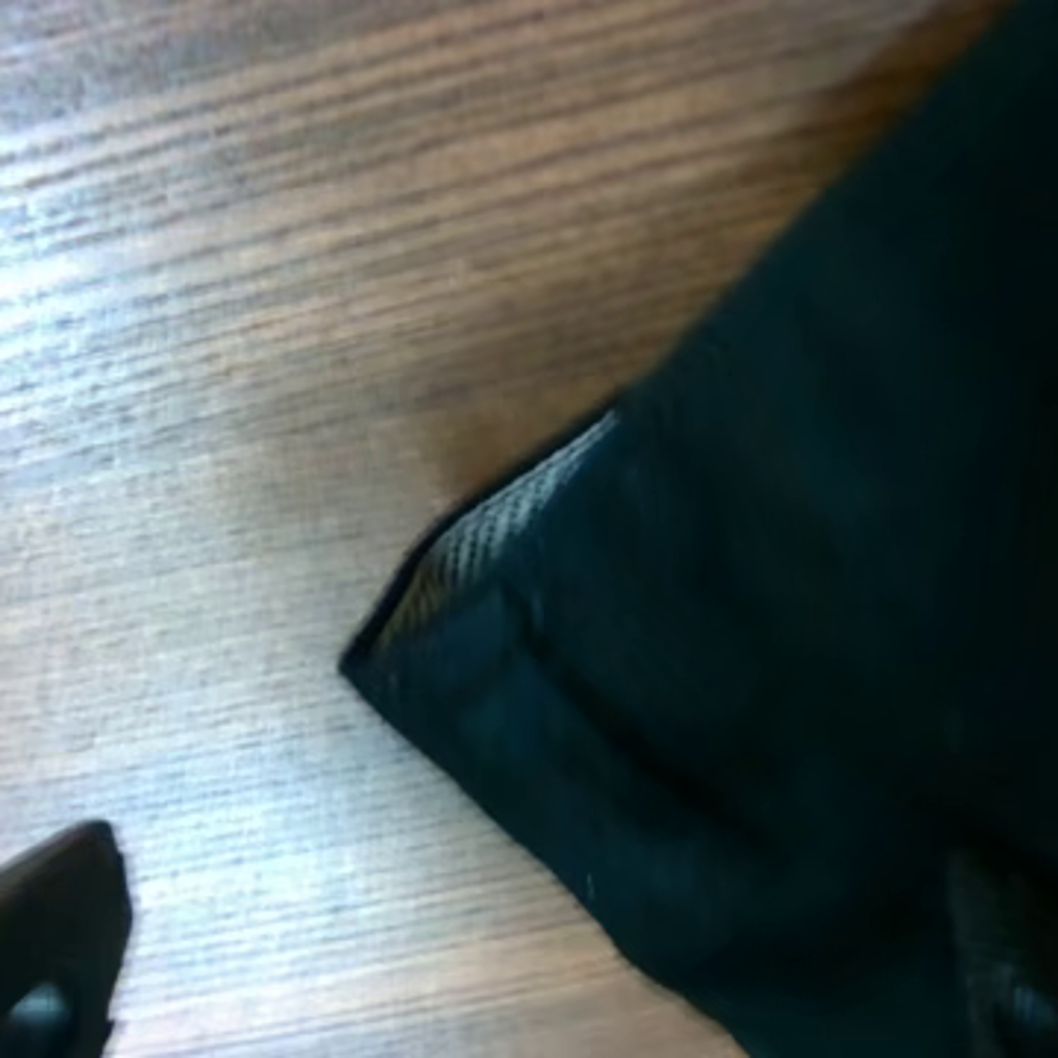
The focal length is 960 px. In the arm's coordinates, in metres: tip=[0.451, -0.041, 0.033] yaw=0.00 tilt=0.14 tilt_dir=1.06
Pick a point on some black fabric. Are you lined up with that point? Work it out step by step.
Black fabric: pixel (971, 559)
Spot straight below the gripper: (520, 680)
Offset right in the image ≈ 0.060 m
Offset up in the image ≈ 0.018 m
Image right, in the arm's axes = (cos(yaw), sin(yaw)) = (cos(0.00), sin(0.00)) = (1.000, 0.000)
Image up, in the arm's axes = (-sin(yaw), cos(yaw)) = (0.000, 1.000)
Move = offset right × image right + offset up × image up = 0.060 × (1.000, 0.000) + 0.018 × (0.000, 1.000) = (0.060, 0.018) m
Goal = tip + move = (0.451, -0.041) + (0.060, 0.018) = (0.511, -0.023) m
Distance to move = √(0.060² + 0.018²) = 0.063 m
Lined up (within 0.02 m)? 0.063 ≥ 0.02, so no
